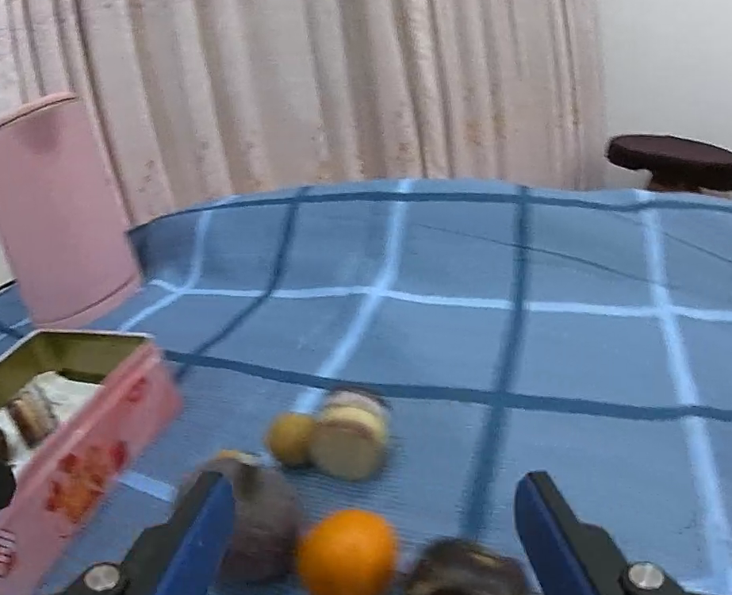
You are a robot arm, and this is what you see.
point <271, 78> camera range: 1202 mm
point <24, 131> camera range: 348 mm
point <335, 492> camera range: 207 mm
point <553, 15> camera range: 1813 mm
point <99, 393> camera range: 223 mm
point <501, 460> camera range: 207 mm
